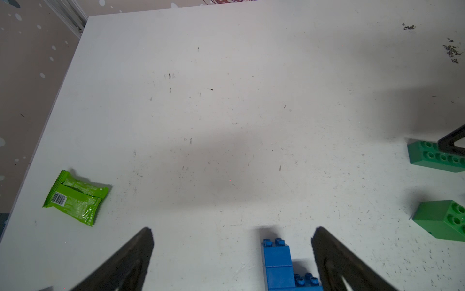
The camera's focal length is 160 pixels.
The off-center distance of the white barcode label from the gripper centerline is 0.26 meters left.
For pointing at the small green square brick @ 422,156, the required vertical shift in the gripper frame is down.
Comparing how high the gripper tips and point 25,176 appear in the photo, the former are lower.
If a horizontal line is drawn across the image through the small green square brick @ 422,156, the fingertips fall below it.
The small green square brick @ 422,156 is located 0.33 meters from the end effector's fingertips.
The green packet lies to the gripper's left.
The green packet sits 0.25 meters from the camera.
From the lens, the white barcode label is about 0.25 meters away.
